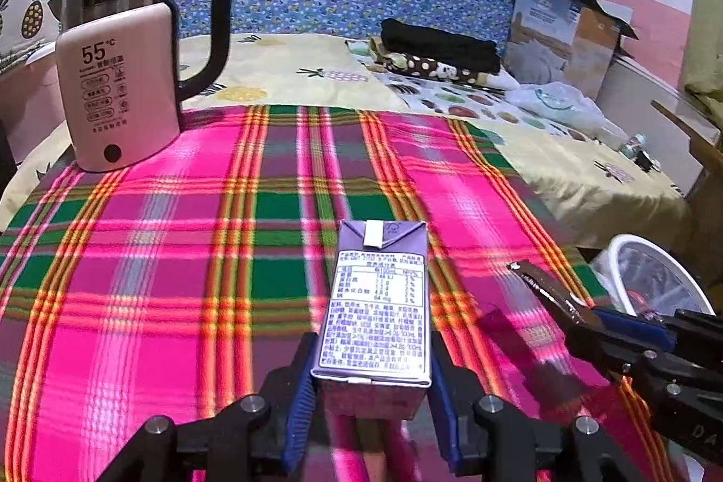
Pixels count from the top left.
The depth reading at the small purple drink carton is 4 inches.
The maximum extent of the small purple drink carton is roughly 3 inches.
